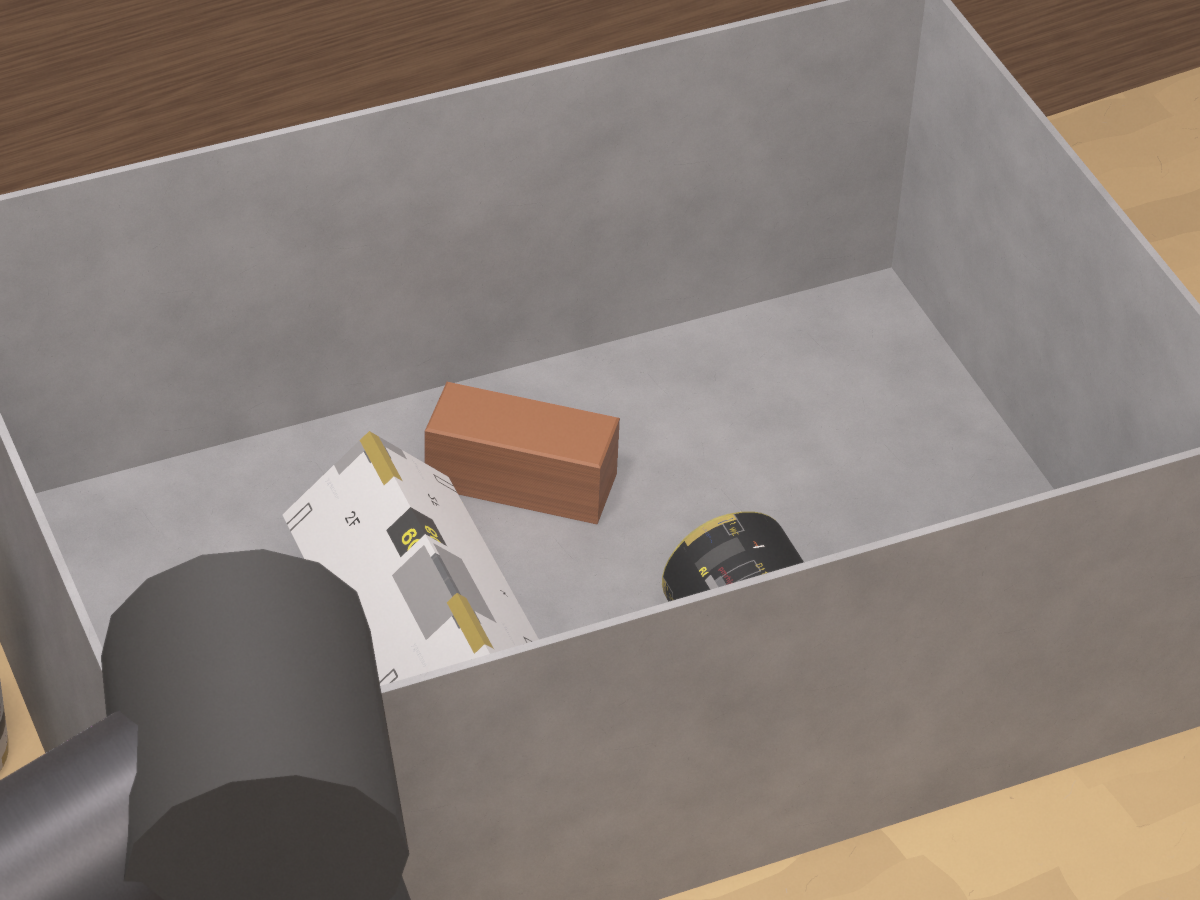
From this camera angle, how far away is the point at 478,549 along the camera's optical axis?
71.78 inches

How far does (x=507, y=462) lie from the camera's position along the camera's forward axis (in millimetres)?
1901

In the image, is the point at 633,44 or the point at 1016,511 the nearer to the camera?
the point at 1016,511

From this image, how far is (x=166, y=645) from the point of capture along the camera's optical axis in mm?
1312

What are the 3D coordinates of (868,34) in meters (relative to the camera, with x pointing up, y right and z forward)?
(0.239, 0.155, 1.945)

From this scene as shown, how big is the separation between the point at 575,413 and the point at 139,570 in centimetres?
26.0

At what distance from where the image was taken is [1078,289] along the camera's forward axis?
1.86 meters

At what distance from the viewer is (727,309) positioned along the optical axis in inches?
80.79

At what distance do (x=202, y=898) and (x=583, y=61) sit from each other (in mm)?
707

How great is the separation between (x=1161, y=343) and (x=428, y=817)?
0.48m

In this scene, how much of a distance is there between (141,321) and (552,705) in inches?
16.09

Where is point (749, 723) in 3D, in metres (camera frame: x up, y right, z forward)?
(-0.135, 0.074, 1.661)

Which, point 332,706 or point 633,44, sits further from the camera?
point 633,44

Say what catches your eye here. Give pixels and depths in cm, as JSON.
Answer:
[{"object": "block", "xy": [523, 451], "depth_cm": 189.2}]

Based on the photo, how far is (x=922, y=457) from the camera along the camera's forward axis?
1.97 metres

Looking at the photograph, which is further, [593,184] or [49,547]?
[593,184]

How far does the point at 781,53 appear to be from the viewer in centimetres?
192.7

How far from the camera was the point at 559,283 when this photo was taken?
6.491 ft
